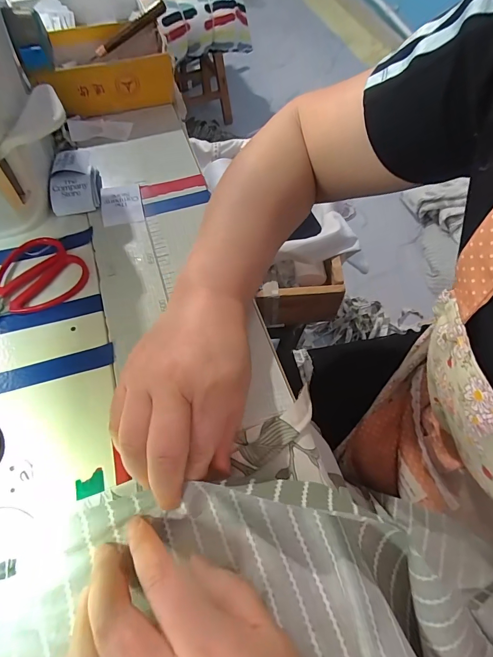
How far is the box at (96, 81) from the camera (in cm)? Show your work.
Edges: (29, 80), (171, 59)
Physical size ≈ 16.4 cm
Size in pixels = √((171 - 29)² + (80 - 59)²) = 144 px
Focal length ≈ 350 px
Distance = focal length × physical size / size in pixels = 350 × 16.4 / 144 = 39.9 cm
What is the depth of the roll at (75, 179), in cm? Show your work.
Edges: (75, 149), (75, 214)
Physical size ≈ 6.3 cm
Size in pixels = 214 - 149 = 65 px
Distance = focal length × physical size / size in pixels = 350 × 6.3 / 65 = 33.9 cm
